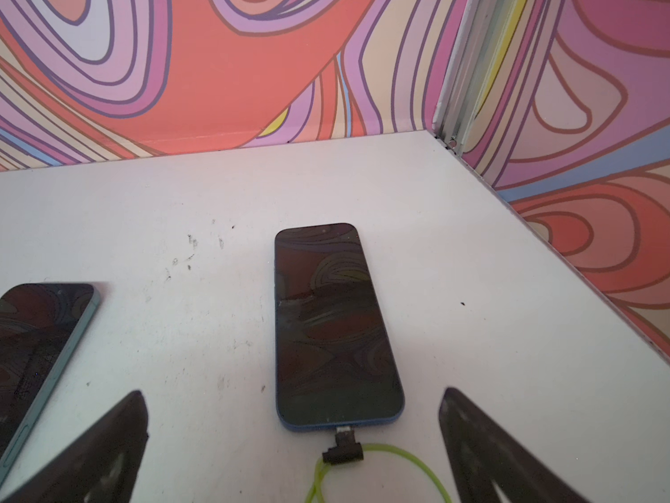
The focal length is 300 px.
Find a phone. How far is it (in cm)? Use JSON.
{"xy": [338, 377], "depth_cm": 17.4}
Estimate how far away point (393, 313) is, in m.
0.212
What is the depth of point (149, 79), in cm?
36.5
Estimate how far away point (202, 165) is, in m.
0.368
